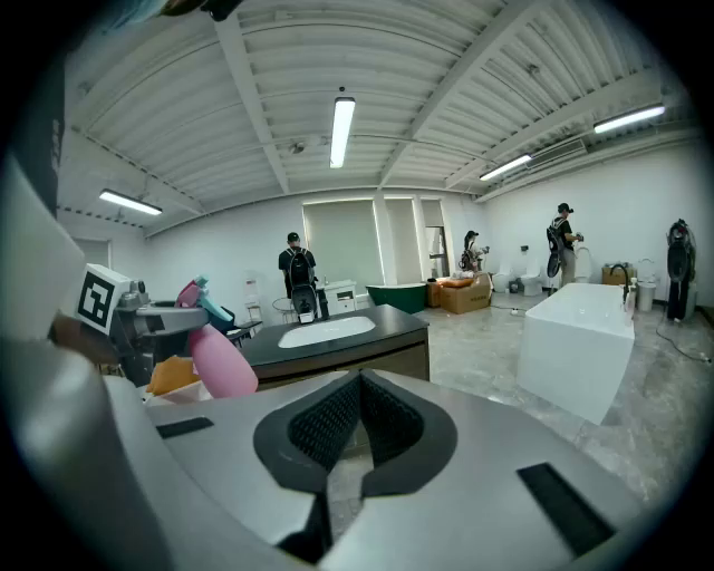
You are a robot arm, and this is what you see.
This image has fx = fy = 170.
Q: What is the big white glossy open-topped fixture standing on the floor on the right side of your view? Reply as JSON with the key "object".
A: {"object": "bathtub"}
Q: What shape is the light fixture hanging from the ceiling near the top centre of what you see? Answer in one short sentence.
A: It is a long, narrow rectangle.
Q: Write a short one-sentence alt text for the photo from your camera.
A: A fisheye view of a bright room with bathroom fixtures, where several people wearing backpacks are standing around.
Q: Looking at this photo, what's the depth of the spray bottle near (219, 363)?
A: 0.18 meters.
